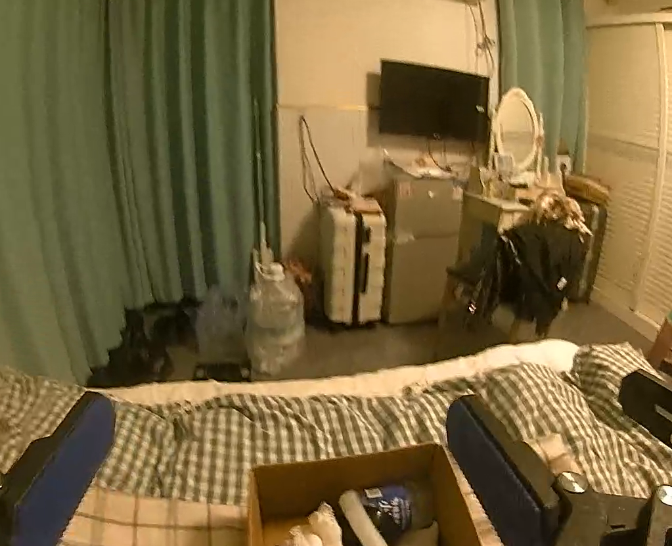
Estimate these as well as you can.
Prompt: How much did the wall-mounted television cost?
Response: The photo doesn't show what the television cost, so I can't tell.

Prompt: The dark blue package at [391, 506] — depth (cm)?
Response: The dark blue package at [391, 506] appears at a camera distance of 39 centimetres.

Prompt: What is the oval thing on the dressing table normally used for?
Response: It is a mirror, normally used for looking at your reflection.

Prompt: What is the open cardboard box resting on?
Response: The open cardboard box is resting on the bed.

